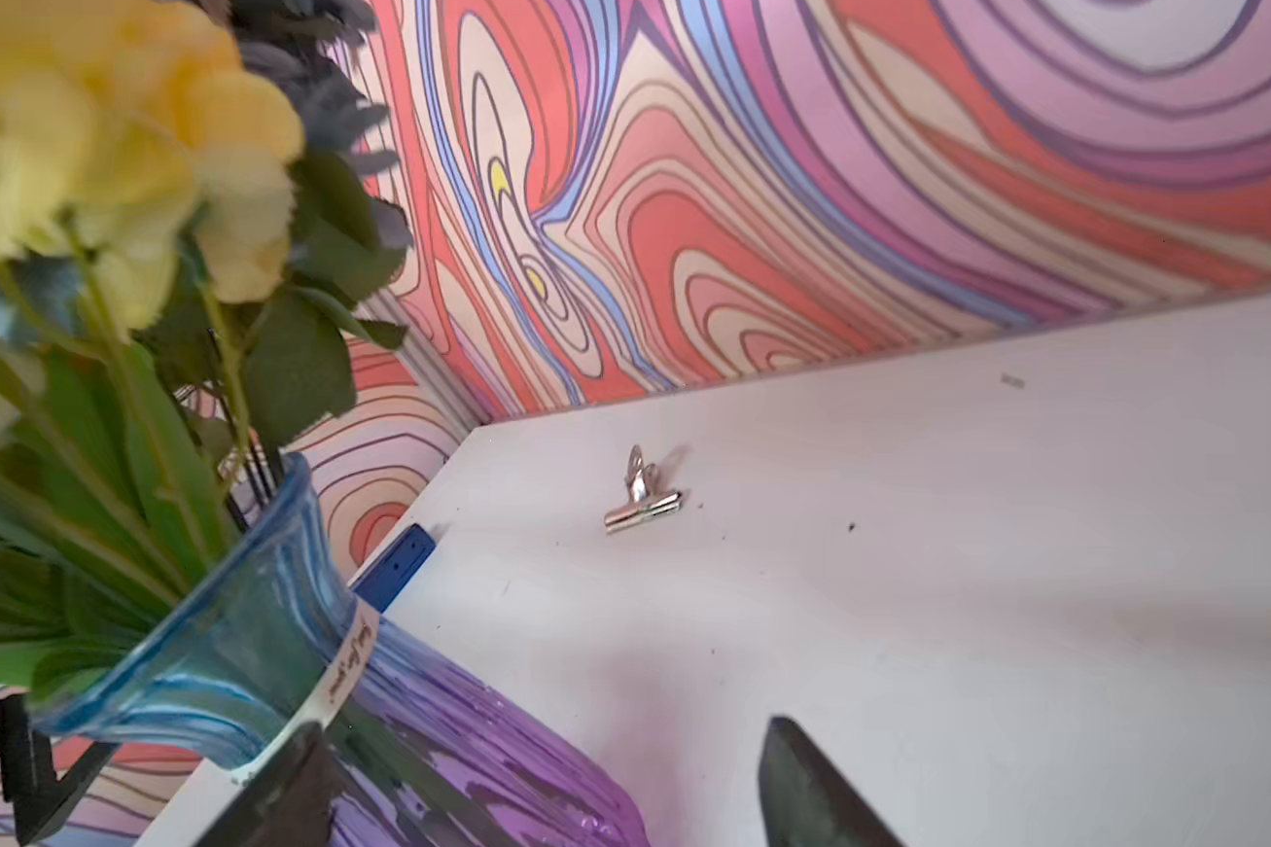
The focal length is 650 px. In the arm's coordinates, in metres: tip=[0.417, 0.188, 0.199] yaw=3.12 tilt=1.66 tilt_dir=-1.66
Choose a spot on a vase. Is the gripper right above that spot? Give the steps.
Vase: at (487, 846)
Spot straight below the gripper: below the image
Error right in the image: about -0.088 m
Error up in the image: about 0.078 m
Image right, in the arm's axes = (cos(yaw), sin(yaw)) = (cos(3.12), sin(3.12)) = (-1.000, 0.022)
Image up, in the arm's axes = (-sin(yaw), cos(yaw)) = (-0.022, -1.000)
Move = error right * image right + error up * image up = -0.088 * (-1.000, 0.022) + 0.078 * (-0.022, -1.000) = (0.086, -0.080) m
Target = tip + move = (0.417, 0.188) + (0.086, -0.080) = (0.503, 0.108) m
Length of the move = sqrt(0.086^2 + (-0.080)^2) = 0.117 m
Lined up (within 0.02 m)? 0.117 >= 0.02, so no
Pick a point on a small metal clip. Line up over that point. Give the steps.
Small metal clip: at (650, 501)
Spot straight below the gripper: below the image
Error right in the image: about -0.032 m
Error up in the image: about 0.342 m
Image right, in the arm's axes = (cos(yaw), sin(yaw)) = (cos(3.12), sin(3.12)) = (-1.000, 0.022)
Image up, in the arm's axes = (-sin(yaw), cos(yaw)) = (-0.022, -1.000)
Move = error right * image right + error up * image up = -0.032 * (-1.000, 0.022) + 0.342 * (-0.022, -1.000) = (0.024, -0.343) m
Target = tip + move = (0.417, 0.188) + (0.024, -0.343) = (0.441, -0.155) m
Length of the move = sqrt(0.024^2 + (-0.343)^2) = 0.344 m
Already lined up (within 0.02 m)? 0.344 >= 0.02, so no
